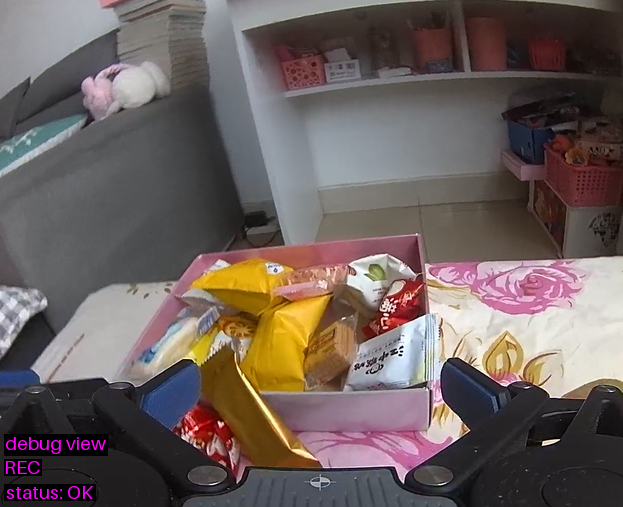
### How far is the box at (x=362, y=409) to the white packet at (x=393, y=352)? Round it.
5 cm

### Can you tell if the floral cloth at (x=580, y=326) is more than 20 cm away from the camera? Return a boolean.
True

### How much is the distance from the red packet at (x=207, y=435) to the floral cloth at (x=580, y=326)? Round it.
32 cm

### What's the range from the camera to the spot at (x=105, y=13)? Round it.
98 cm

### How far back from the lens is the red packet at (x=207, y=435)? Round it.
24 cm

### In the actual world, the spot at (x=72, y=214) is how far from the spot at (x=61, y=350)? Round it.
28 cm

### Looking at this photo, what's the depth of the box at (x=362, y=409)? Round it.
24 cm

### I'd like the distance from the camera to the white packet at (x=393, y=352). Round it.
26 cm

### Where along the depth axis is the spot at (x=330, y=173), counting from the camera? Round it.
127 cm

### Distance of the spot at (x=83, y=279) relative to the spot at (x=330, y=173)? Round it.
88 cm

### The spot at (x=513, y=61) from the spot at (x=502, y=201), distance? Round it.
49 cm

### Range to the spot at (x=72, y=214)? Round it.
59 cm

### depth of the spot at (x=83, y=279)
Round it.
61 cm

